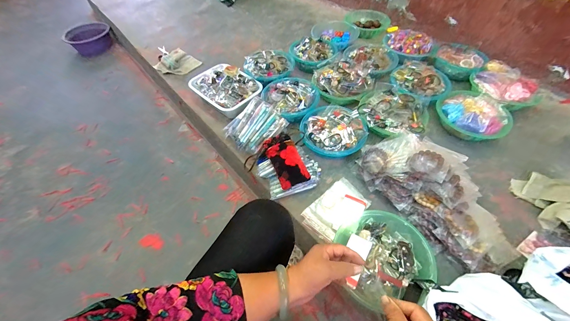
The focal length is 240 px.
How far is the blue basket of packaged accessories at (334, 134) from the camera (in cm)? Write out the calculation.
Edge pixels: (299, 130), (368, 130)
Real size ~ 24.2 cm
Size in the image = 368 - 299 = 69 px
Depth = focal length * real size / size in the image = 240 * 24.2 / 69 = 84.2 cm
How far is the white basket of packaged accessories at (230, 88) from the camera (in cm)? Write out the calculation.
Edge pixels: (196, 75), (242, 110)
Real size ~ 24.3 cm
Size in the image = sqrt((242 - 196)**2 + (110 - 75)**2) = 58 px
Depth = focal length * real size / size in the image = 240 * 24.3 / 58 = 100.6 cm
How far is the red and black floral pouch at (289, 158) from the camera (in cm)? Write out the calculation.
Edge pixels: (273, 137), (297, 184)
Real size ~ 16.9 cm
Size in the image = sqrt((297 - 273)**2 + (184 - 137)**2) = 53 px
Depth = focal length * real size / size in the image = 240 * 16.9 / 53 = 76.5 cm
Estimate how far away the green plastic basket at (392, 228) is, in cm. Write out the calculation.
Edge pixels: (337, 230), (378, 310)
Real size ~ 22.7 cm
Size in the image = sqrt((378 - 337)**2 + (310 - 230)**2) = 90 px
Depth = focal length * real size / size in the image = 240 * 22.7 / 90 = 60.5 cm
